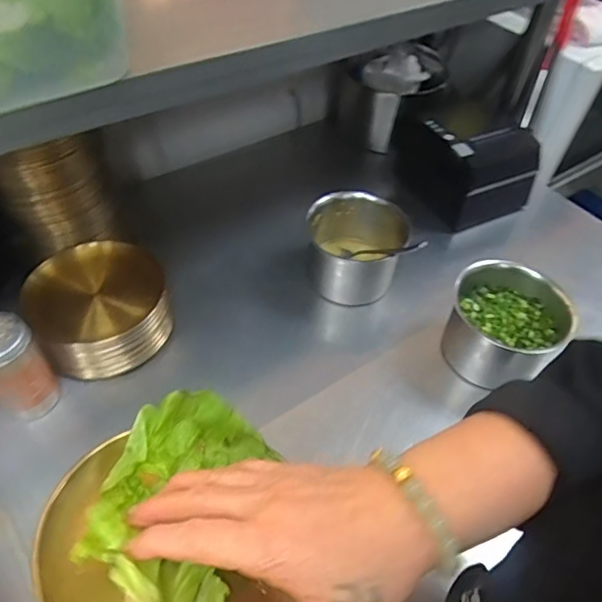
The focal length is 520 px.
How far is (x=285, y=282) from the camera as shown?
0.719 m

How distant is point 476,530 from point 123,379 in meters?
0.473

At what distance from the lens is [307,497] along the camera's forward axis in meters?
0.257

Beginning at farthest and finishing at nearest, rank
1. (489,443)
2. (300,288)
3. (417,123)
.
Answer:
(417,123), (300,288), (489,443)

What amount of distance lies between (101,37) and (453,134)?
0.543m

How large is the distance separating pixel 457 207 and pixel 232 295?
0.373 m

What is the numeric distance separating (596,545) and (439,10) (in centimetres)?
59.1

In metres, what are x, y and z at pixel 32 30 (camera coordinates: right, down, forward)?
(-0.198, -0.200, 0.381)

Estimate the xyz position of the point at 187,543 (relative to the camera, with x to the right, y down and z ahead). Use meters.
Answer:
(-0.054, 0.115, 0.244)

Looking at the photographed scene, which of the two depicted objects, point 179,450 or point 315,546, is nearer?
point 315,546

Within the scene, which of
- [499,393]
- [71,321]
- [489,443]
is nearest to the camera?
[489,443]

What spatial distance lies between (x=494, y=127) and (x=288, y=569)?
2.464 ft

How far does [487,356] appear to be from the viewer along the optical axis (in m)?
0.578

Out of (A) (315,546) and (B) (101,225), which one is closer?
(A) (315,546)

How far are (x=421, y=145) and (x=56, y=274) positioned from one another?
0.549m

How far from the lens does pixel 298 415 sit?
0.591 meters

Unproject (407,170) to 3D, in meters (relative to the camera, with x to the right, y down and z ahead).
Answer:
(0.172, -0.210, 0.831)

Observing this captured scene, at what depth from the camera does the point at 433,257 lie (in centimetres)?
75.5

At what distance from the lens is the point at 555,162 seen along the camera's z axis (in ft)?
3.592

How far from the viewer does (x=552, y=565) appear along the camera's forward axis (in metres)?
0.235

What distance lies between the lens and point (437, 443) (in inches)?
11.03

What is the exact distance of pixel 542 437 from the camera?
28.2 centimetres
